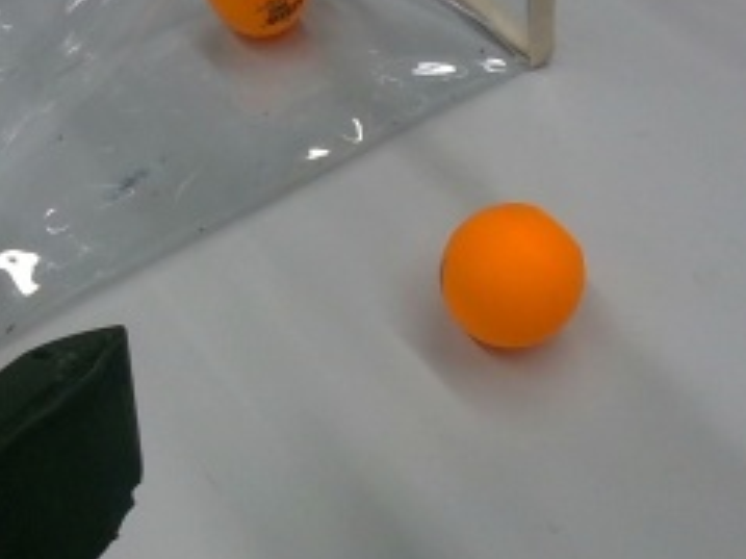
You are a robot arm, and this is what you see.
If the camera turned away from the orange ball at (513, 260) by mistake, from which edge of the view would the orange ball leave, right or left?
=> Right
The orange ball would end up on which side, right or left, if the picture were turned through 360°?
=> Right
